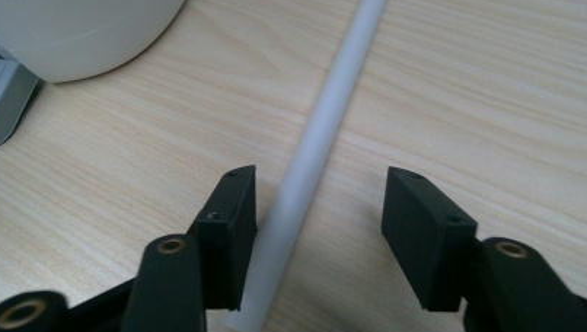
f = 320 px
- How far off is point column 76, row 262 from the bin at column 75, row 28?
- ~8.5 centimetres
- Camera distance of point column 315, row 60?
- ~14.6 centimetres
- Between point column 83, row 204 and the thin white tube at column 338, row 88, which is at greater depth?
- the thin white tube at column 338, row 88
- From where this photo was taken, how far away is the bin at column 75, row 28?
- ~11.6 centimetres
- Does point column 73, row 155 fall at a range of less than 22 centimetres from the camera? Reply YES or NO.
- YES
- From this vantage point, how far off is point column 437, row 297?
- ~7.0 centimetres
